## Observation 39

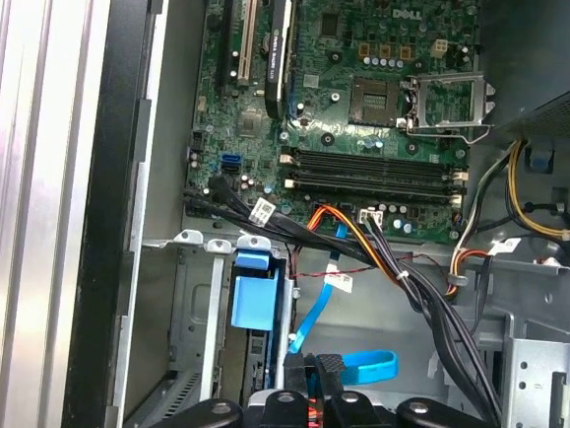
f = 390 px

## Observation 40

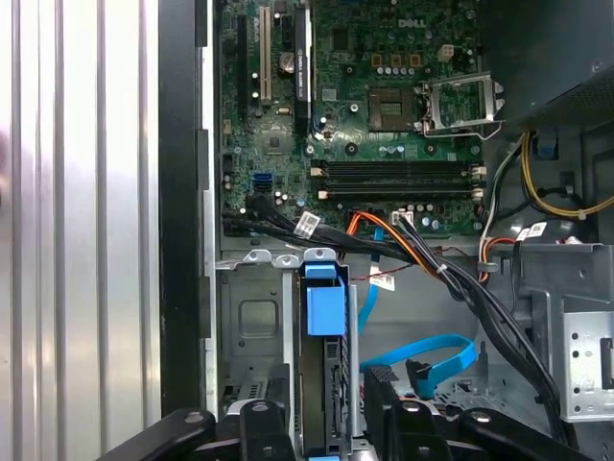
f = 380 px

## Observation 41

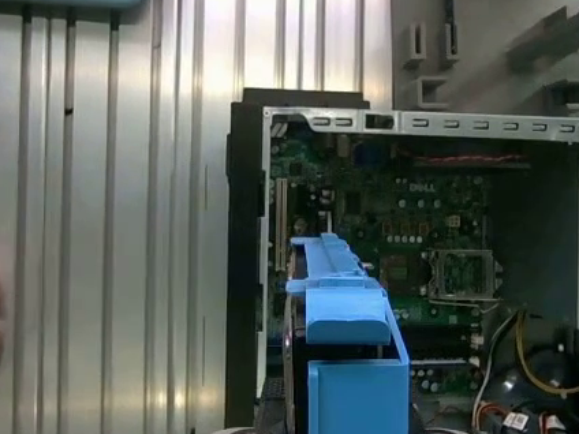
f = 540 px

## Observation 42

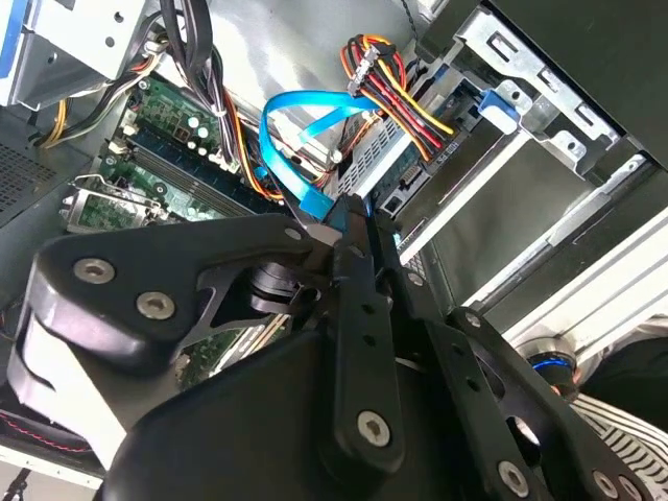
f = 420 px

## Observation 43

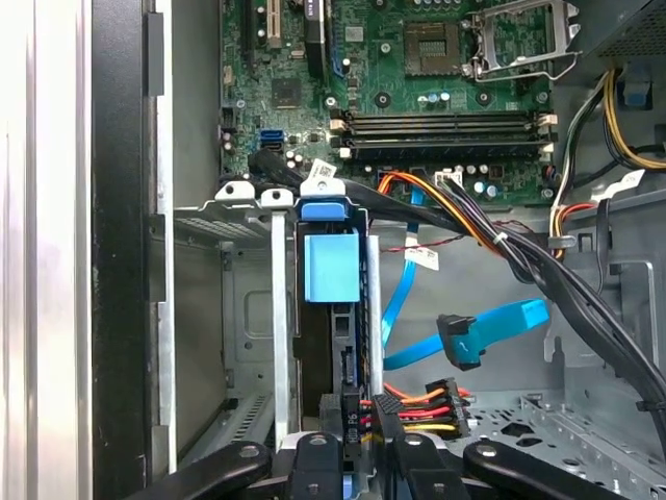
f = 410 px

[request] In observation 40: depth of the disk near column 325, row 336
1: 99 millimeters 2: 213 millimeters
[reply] 2
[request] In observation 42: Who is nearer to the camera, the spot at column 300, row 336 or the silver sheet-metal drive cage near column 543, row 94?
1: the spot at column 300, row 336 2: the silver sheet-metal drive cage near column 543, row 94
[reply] 1
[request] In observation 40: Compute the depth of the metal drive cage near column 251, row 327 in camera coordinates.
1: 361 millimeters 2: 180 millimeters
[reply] 1
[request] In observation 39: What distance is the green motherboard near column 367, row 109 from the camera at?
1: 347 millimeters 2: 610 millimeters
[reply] 1
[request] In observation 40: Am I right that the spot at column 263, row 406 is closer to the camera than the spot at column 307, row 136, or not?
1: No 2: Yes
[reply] 2
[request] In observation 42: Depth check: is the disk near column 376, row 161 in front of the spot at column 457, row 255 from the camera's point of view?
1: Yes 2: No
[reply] 1
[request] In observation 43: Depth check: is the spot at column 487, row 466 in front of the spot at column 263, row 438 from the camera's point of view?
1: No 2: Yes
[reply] 2
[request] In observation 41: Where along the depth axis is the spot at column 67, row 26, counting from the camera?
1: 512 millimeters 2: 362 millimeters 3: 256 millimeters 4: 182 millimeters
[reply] 1
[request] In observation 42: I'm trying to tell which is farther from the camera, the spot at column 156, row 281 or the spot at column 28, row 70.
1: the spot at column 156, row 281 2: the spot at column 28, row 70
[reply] 2
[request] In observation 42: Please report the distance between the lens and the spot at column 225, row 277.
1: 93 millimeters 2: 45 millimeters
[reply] 1
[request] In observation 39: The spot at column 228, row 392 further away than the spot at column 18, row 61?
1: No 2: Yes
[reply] 1
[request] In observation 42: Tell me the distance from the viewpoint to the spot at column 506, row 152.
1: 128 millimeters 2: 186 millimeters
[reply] 2
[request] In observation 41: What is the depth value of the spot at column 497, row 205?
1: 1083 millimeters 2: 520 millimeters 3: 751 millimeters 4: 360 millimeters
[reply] 2
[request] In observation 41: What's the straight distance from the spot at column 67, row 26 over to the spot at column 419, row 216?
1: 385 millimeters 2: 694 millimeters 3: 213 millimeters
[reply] 1
